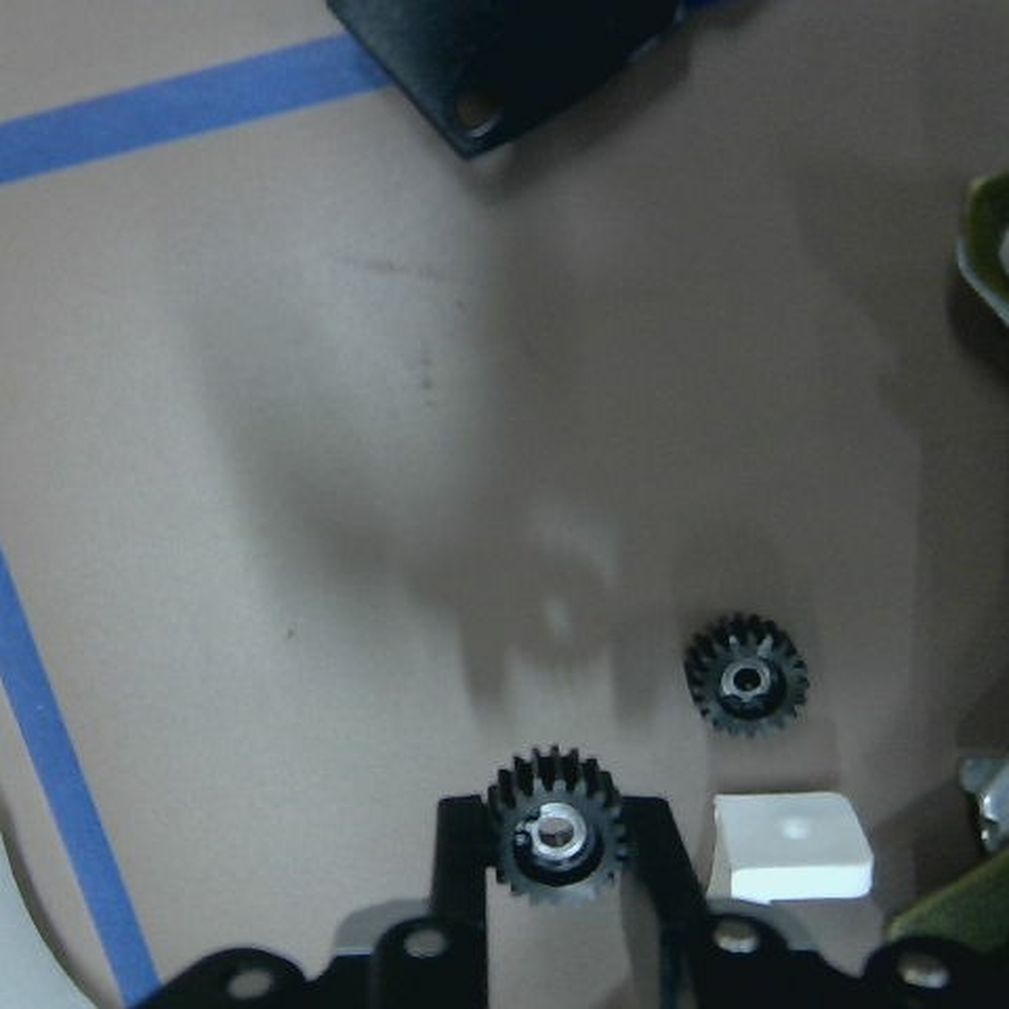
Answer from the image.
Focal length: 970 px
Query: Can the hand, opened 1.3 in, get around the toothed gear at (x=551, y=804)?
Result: yes
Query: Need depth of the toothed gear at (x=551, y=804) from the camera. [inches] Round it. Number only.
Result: 6
